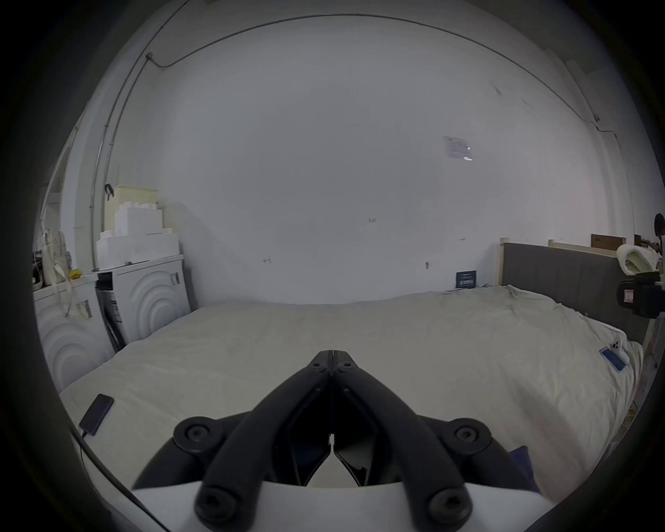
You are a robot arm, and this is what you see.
what's the real distance the surface at <228, 358> to the surface at <358, 392>
In centimetres, please. Leave out the unit. 64.3
What's the z-distance of the surface at <348, 269> from the camera (centimetres)? Leave out the unit. 115.2
Estimate the camera's range to the surface at <358, 392>. In centimetres, please. Leave out the unit. 7.0
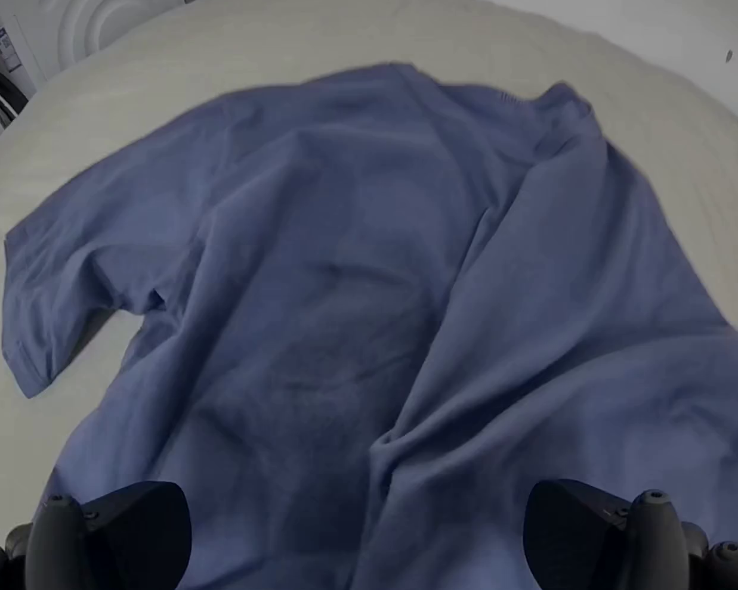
what's the real distance the surface at <423, 145> to the surface at <261, 460>
In centimetres, please. Leave out the unit. 18.0
What's the z-distance of the surface at <537, 112> from the camera (centimetres)? Leave out the unit. 22.5
Estimate the camera's range to the surface at <82, 473>. In centimetres, please. Leave out the unit. 11.2
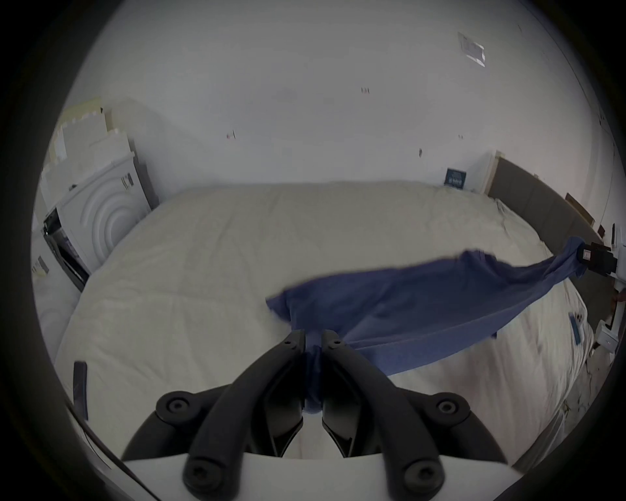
what's the real distance the surface at <444, 307> to the surface at <160, 218>
In centimetres, please. Leave out the unit. 101.1
What's the z-distance of the surface at <200, 237> from the camera (centimetres)? Leave out the unit. 50.0
Estimate the camera's range to the surface at <284, 148>. In centimetres, please. Leave out the unit. 80.6
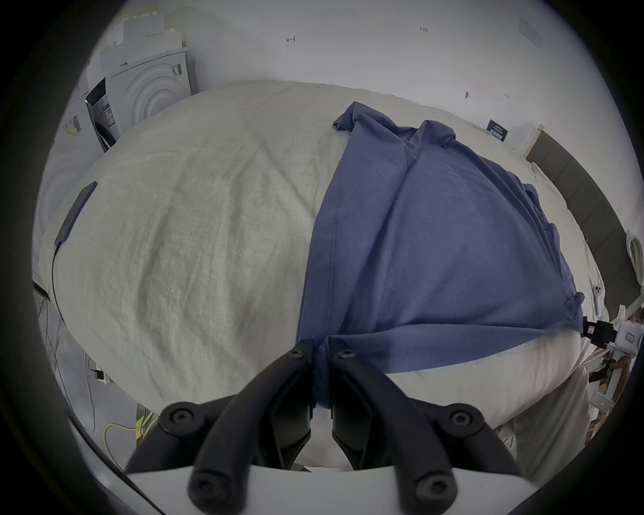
what's the real distance the surface at <283, 394> to the surface at <218, 355>
In centimetres, please. Leave out the unit. 6.5
What's the z-distance of the surface at <283, 394> from the camera (centimetres)? Leave out the unit. 6.9
Estimate the camera's range to the surface at <345, 259>. In centimetres, please. Leave out the unit. 16.1
